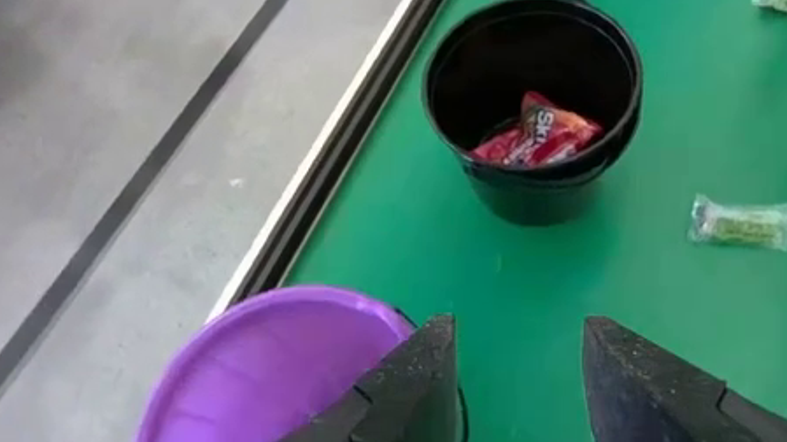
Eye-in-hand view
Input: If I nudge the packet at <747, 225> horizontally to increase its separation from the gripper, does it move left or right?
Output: Right.
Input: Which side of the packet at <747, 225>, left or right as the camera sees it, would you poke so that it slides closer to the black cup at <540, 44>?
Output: Right.
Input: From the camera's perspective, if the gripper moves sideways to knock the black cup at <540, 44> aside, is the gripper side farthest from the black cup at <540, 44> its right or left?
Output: Left.
